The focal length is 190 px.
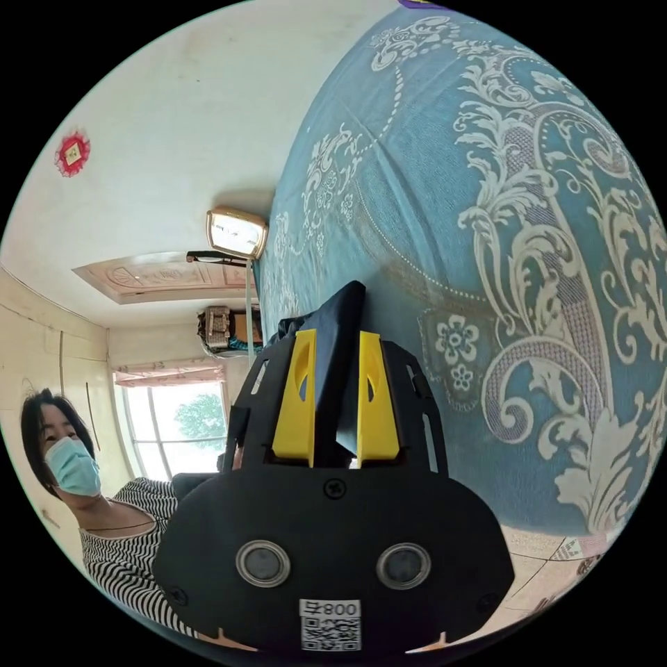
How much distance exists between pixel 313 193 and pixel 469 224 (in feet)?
1.363

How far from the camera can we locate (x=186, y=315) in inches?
94.14

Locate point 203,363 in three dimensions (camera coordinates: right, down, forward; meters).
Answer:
(-2.195, 0.393, 2.784)

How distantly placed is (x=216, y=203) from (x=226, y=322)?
6.025 ft

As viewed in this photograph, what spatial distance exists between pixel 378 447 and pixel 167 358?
3725 millimetres

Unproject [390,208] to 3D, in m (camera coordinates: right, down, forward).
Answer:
(0.062, -0.151, 0.190)

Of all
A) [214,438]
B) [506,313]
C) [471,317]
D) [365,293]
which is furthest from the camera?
[214,438]

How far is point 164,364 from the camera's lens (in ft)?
8.077

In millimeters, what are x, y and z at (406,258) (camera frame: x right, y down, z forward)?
(70, -81, 179)

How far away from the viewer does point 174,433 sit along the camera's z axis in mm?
2596

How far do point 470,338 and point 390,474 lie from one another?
0.122 meters

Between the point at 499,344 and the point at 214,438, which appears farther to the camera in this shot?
the point at 214,438

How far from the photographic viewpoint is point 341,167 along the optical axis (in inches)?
10.82

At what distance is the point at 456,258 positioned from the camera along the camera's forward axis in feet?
0.428

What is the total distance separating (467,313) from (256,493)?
161mm

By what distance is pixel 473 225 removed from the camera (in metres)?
0.112

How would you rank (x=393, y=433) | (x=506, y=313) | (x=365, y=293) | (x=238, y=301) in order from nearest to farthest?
(x=393, y=433), (x=506, y=313), (x=365, y=293), (x=238, y=301)

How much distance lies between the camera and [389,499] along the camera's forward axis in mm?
41

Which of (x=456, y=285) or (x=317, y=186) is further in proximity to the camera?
(x=317, y=186)

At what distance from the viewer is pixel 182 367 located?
2.602 m

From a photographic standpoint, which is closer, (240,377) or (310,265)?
(310,265)

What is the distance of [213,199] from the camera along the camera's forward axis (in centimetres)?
70.7

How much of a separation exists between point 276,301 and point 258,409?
77.7 cm
